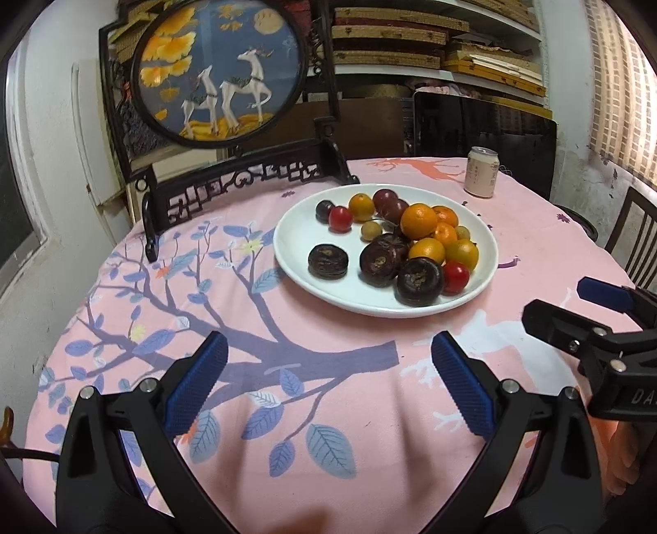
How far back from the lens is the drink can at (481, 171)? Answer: 15.0 in.
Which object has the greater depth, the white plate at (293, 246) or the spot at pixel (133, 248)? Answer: The spot at pixel (133, 248).
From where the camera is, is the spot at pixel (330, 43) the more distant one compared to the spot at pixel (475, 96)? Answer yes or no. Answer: No.
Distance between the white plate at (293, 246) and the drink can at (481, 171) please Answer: 14.4 in.
